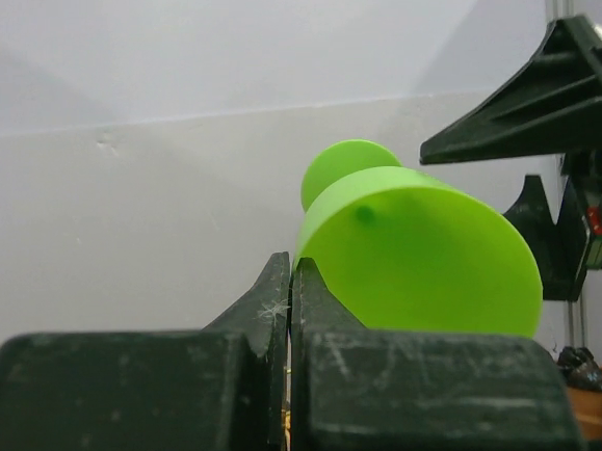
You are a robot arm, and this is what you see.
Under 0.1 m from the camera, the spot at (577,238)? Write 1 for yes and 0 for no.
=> 0
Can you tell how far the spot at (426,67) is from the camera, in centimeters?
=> Roughly 71.0 cm
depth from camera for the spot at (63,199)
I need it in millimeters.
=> Roughly 542 mm
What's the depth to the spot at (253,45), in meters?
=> Roughly 0.609 m
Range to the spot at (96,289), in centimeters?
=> Roughly 56.6 cm
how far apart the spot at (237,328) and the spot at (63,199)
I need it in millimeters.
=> Roughly 558 mm
